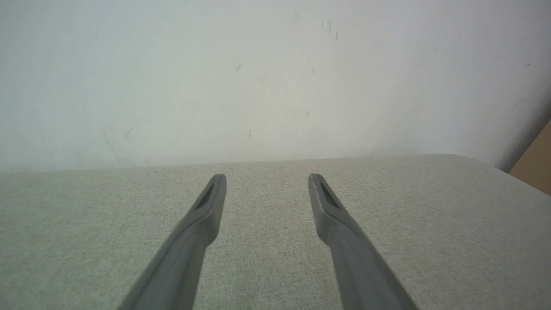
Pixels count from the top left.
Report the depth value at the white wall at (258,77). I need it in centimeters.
Approx. 39.9cm.
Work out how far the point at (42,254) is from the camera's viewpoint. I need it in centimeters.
Approx. 16.6cm.
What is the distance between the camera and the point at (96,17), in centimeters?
Approx. 28.9cm.
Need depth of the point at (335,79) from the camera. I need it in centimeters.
Approx. 44.8cm.
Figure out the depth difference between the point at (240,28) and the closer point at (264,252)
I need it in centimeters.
Approx. 16.9cm.
